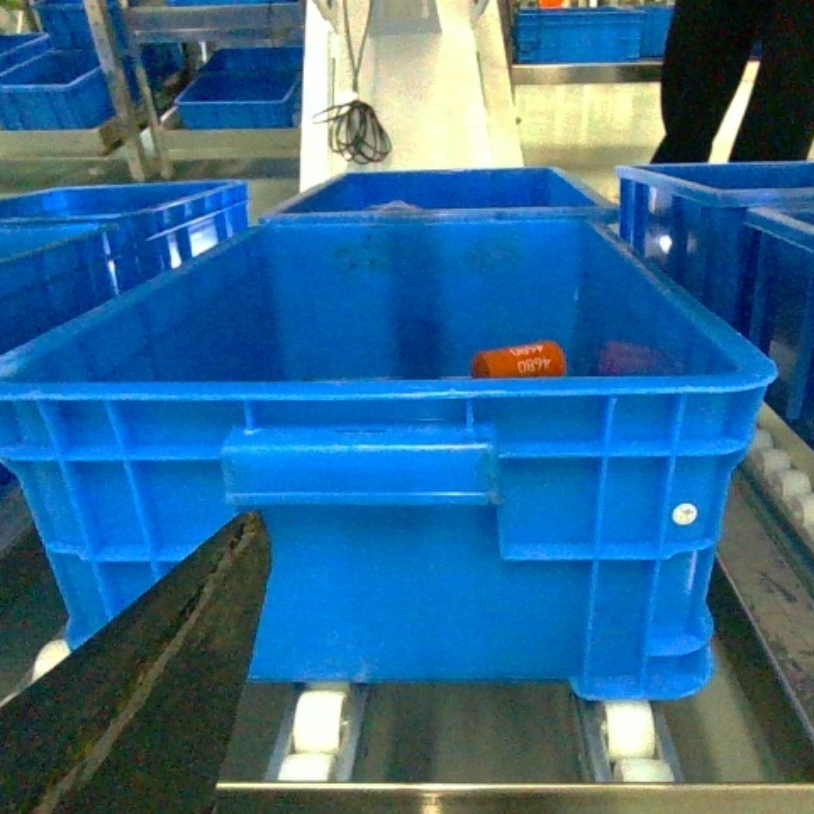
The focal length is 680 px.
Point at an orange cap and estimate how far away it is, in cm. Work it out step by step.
Pixel: (538, 360)
Endpoints: (473, 359), (565, 359)
Apparent span = 565 − 473 = 92 px
Real span ≈ 8.3 cm
Distance = focal length × real span ÷ apparent span = 680 × 8.3 ÷ 92 = 61.3 cm
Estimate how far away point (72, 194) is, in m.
1.109
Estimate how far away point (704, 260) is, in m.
0.730
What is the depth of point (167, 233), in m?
0.816
